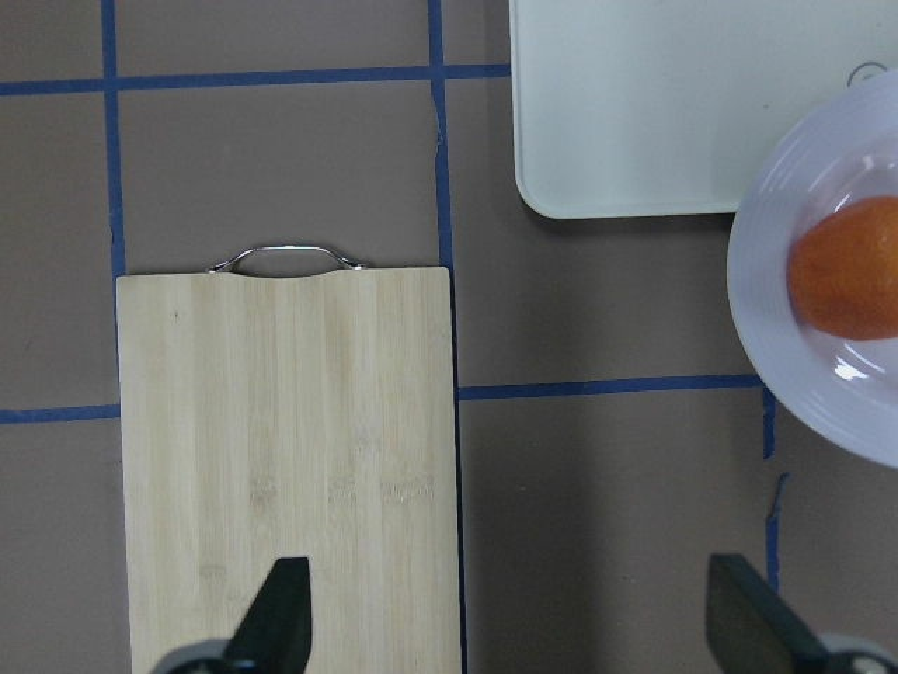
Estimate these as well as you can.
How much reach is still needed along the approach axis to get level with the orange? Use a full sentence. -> The remaining forward travel before the fingers are even with the orange is 18.9 centimeters.
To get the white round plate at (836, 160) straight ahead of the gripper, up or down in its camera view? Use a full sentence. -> In image space, the end effector points at the white round plate after moving up.
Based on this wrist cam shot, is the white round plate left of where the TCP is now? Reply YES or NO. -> NO.
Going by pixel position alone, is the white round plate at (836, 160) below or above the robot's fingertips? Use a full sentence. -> In the picture, the white round plate at (836, 160) is above the robot's fingertips.
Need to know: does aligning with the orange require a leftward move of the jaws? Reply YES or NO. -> NO.
